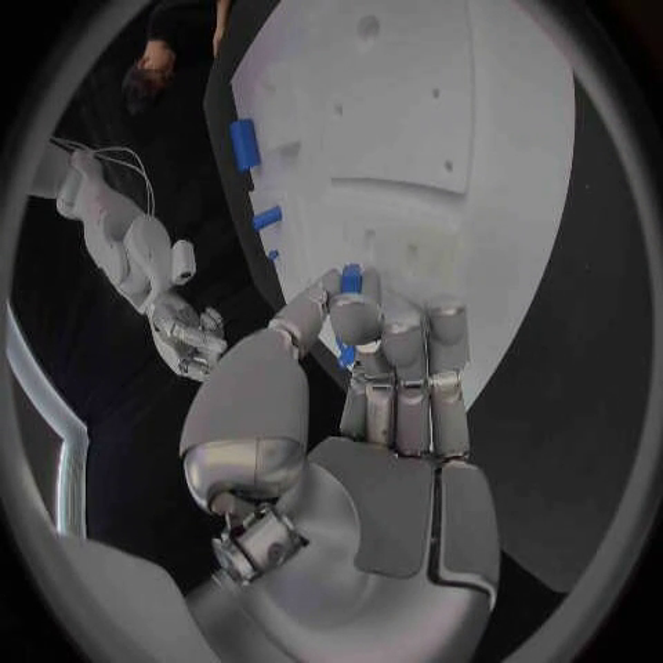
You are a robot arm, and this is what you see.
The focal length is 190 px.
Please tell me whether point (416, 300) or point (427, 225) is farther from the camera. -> Point (416, 300).
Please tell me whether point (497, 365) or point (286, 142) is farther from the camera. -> Point (286, 142).
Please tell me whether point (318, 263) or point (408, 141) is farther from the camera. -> Point (318, 263).
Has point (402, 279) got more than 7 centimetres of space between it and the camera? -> Yep.
